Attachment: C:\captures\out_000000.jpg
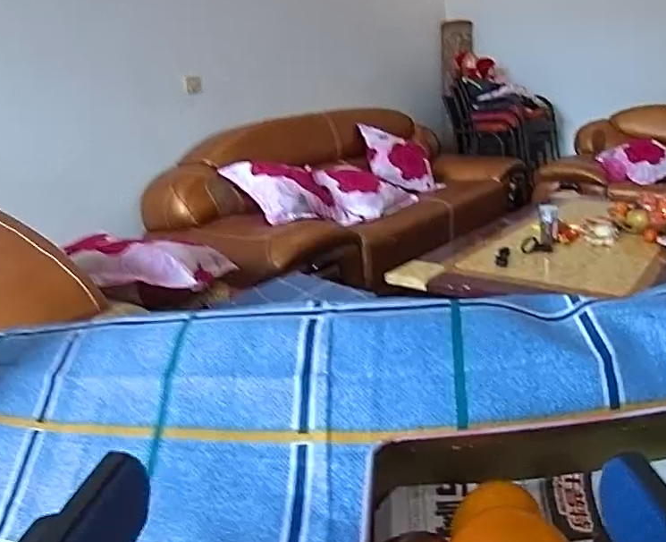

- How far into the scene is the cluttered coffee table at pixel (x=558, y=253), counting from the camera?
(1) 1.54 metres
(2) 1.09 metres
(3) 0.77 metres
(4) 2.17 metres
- 1
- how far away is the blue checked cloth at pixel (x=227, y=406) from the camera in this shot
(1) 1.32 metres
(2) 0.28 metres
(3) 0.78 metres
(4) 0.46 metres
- 2
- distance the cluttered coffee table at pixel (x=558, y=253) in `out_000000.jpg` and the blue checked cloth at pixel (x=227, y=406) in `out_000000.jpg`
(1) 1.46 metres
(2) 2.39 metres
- 1
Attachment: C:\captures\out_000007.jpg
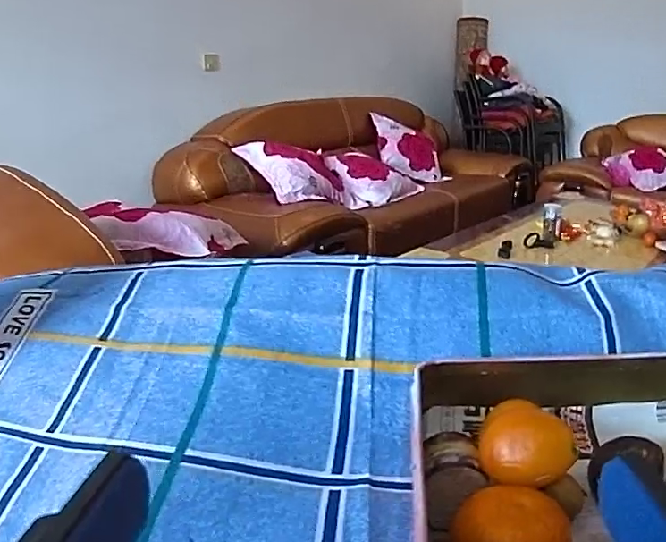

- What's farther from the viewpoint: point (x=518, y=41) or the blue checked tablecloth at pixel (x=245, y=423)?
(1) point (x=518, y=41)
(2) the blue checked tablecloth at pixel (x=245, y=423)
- 1
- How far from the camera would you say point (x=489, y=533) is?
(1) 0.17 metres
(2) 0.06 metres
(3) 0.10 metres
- 1
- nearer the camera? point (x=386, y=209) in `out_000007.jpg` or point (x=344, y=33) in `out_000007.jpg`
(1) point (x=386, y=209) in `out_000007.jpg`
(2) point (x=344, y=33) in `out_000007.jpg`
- 1
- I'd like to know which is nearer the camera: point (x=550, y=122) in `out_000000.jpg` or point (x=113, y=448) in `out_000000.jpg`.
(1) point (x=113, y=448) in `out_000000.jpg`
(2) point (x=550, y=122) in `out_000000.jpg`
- 1
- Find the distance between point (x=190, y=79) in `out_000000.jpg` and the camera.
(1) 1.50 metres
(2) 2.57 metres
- 2
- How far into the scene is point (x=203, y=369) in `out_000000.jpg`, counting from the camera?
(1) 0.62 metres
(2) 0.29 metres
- 2
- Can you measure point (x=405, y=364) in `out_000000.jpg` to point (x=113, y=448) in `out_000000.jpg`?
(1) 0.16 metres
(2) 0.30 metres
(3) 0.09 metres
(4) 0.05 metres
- 1
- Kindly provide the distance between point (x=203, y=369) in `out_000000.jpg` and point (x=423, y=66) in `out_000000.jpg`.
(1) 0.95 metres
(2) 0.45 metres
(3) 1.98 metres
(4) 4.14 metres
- 4
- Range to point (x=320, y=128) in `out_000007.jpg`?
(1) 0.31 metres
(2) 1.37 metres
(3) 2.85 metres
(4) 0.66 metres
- 3
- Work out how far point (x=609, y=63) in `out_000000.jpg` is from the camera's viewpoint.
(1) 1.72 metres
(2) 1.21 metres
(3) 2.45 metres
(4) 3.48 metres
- 4
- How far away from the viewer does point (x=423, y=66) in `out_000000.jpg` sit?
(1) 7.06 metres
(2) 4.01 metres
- 2
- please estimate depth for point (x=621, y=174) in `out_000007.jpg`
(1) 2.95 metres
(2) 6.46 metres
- 1
